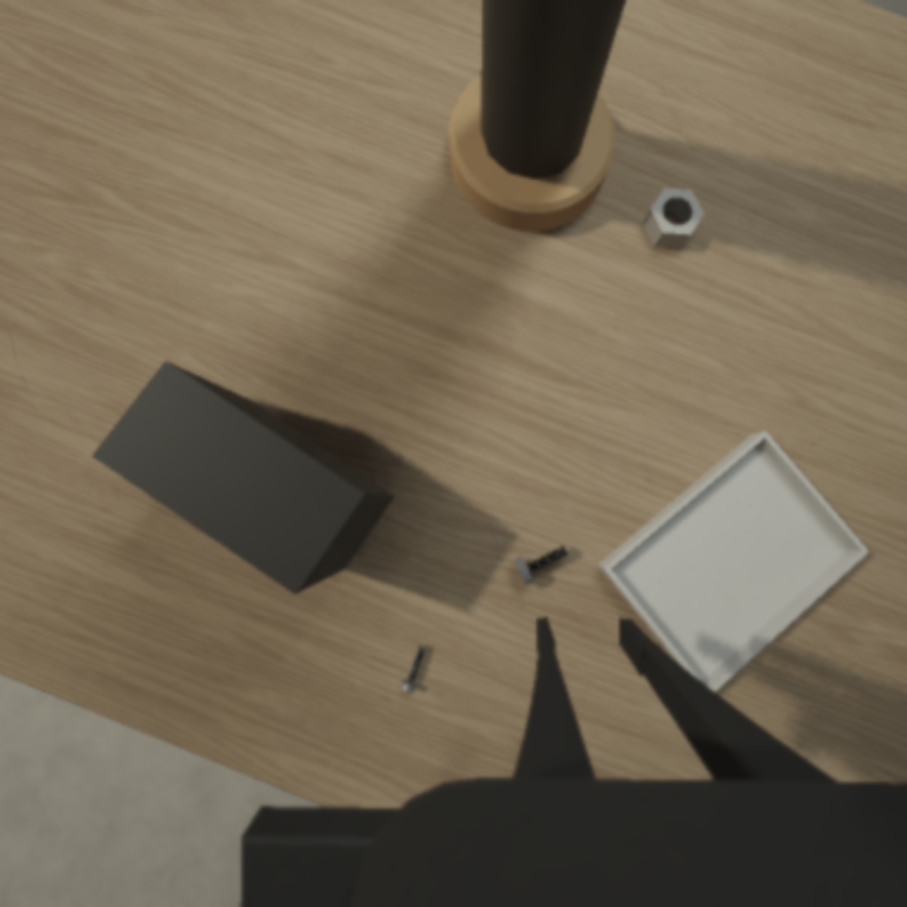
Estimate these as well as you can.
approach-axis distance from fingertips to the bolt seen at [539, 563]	8.3 cm.
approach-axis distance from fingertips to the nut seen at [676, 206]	11.1 cm.
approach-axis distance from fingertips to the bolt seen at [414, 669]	7.9 cm.
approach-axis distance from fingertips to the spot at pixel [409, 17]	12.7 cm.
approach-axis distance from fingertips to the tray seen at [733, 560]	9.2 cm.
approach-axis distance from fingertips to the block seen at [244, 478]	2.8 cm.
